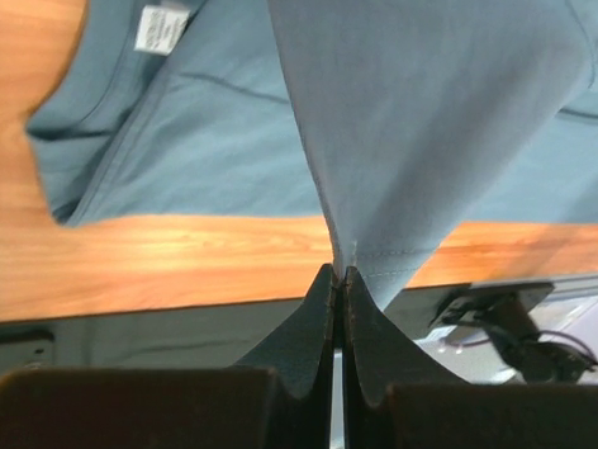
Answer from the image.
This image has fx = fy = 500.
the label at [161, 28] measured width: 0.019 metres
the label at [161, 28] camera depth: 0.224 metres
